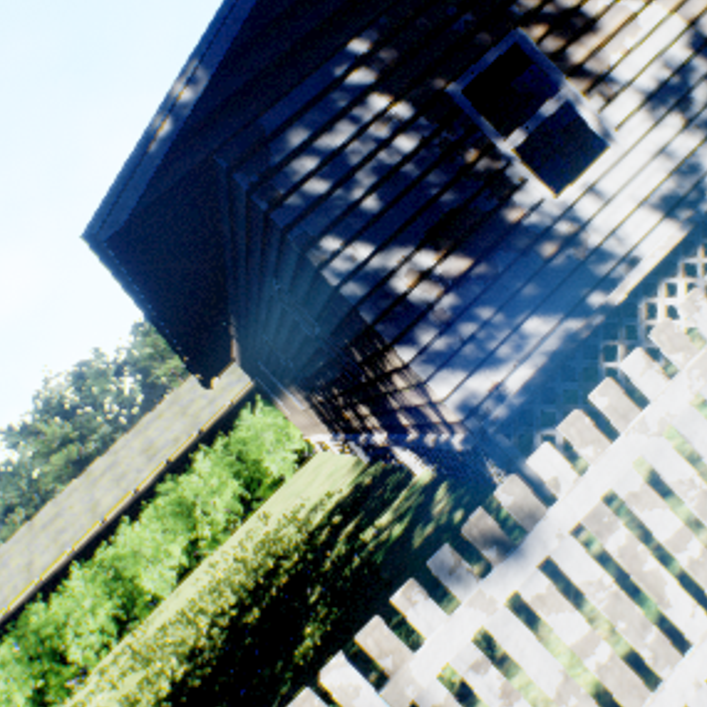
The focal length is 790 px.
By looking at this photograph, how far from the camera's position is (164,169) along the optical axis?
7.02m

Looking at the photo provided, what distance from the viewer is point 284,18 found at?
7311mm

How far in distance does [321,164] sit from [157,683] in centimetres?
1130

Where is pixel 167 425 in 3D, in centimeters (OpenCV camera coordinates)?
(-754, 291, 3294)

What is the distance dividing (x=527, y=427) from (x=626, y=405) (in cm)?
412

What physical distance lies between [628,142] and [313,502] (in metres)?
12.6

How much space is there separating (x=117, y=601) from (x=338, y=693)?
26.2 m

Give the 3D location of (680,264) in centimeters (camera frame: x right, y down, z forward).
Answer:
(325, -89, 769)

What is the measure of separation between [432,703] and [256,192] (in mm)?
5058

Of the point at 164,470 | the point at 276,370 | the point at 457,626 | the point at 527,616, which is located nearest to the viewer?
the point at 457,626

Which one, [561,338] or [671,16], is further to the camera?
[671,16]

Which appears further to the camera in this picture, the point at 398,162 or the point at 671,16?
the point at 671,16

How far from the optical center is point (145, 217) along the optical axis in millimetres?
7116

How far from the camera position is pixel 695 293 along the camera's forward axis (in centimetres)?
335

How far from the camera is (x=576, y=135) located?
18463 mm

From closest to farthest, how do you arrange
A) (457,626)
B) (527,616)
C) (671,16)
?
(457,626), (527,616), (671,16)

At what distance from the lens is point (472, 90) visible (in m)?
14.3

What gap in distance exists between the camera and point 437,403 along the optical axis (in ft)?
24.2

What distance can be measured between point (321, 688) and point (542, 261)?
15.3ft

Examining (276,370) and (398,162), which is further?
(276,370)

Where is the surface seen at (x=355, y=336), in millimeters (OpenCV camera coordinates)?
(39, -182, 8028)

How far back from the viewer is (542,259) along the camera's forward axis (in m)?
7.41

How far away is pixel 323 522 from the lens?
15.3 m
